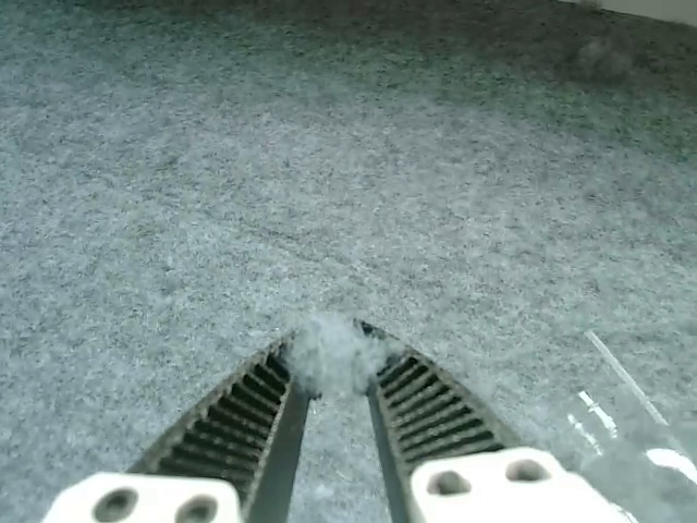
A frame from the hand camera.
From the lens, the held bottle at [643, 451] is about 18.3 cm away.
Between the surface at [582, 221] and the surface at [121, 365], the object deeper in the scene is the surface at [582, 221].
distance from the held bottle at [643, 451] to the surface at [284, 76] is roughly 29.3 cm
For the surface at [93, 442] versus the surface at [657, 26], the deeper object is the surface at [657, 26].
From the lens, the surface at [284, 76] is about 33.7 cm away.
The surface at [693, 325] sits 21.5 cm from the camera.
